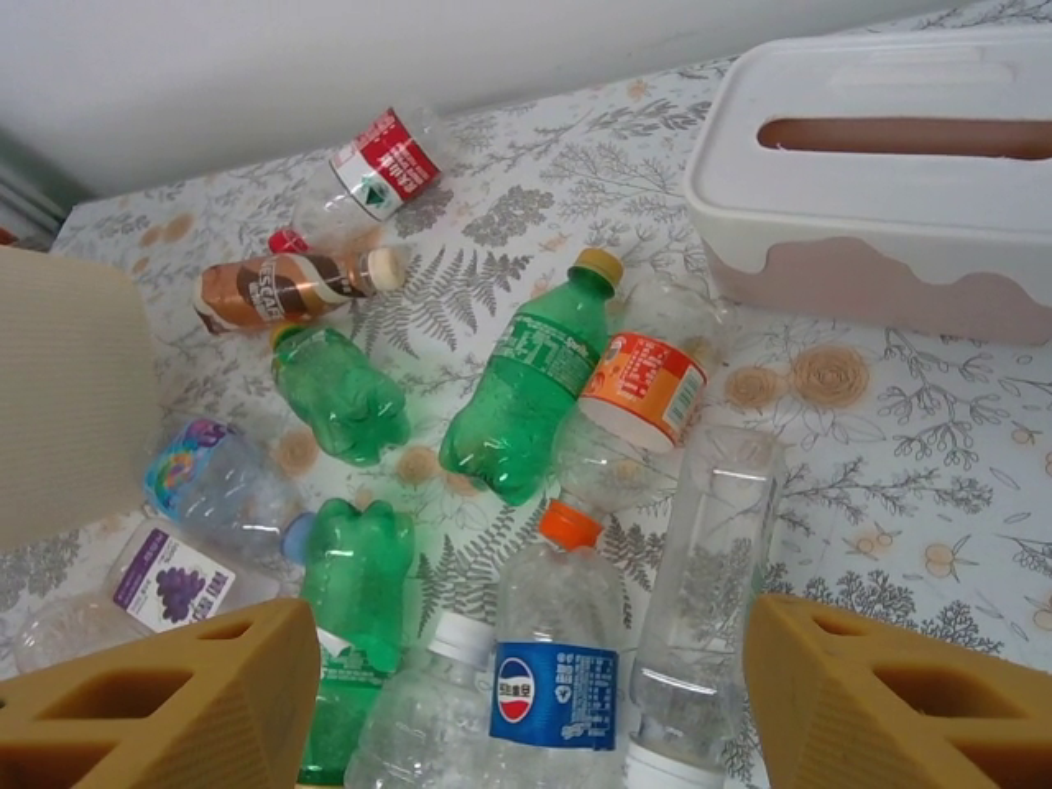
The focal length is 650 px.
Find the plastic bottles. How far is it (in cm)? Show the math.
Location: (523, 390)
Endpoints: (480, 482), (607, 254)
Apparent size = √((607 − 480)² + (482 − 254)²) = 261 px
Real size ≈ 15.6 cm
Distance from the camera = focal length × real size ÷ apparent size = 650 × 15.6 ÷ 261 = 38.9 cm
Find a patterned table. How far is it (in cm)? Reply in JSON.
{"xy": [886, 493], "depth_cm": 31.5}
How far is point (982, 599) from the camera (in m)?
0.282
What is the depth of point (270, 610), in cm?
8.5
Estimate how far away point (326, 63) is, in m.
0.613
